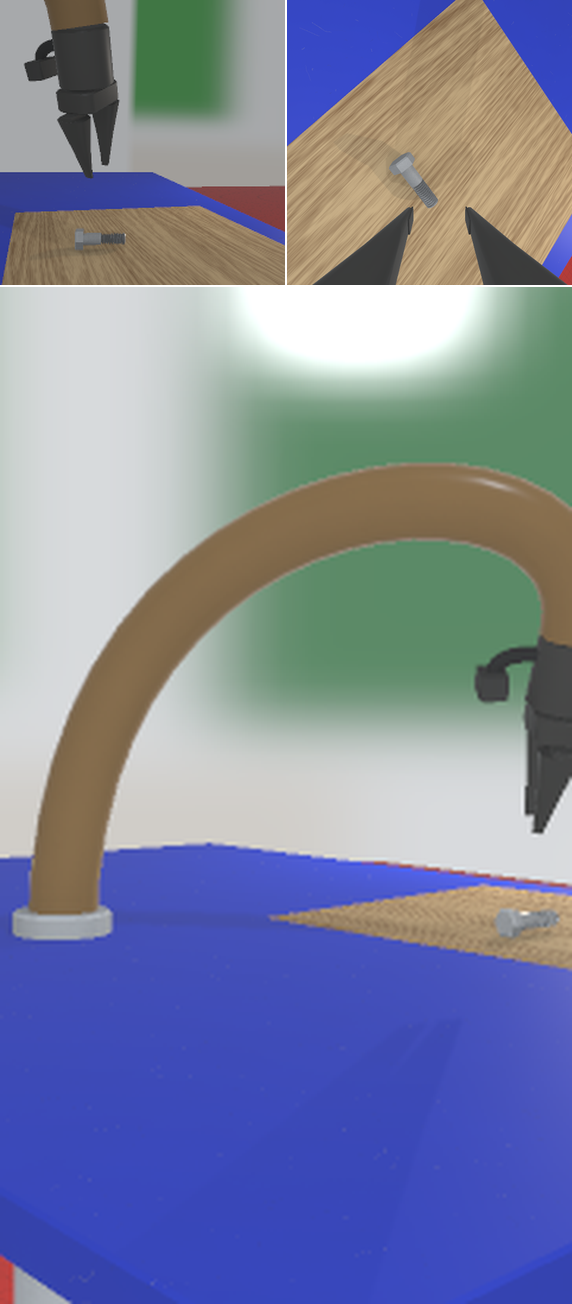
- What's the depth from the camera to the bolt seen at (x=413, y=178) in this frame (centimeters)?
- 20.6 centimetres.
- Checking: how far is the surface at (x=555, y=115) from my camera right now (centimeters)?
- 30.2 centimetres.
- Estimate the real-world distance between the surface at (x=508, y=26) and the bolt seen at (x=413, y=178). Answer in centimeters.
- 25.0 centimetres.
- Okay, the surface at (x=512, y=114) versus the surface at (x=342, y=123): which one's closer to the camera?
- The surface at (x=342, y=123).
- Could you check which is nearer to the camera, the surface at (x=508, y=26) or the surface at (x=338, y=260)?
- The surface at (x=338, y=260).
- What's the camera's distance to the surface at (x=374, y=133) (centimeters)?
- 21.1 centimetres.
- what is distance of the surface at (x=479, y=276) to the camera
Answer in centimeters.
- 26.0 centimetres.
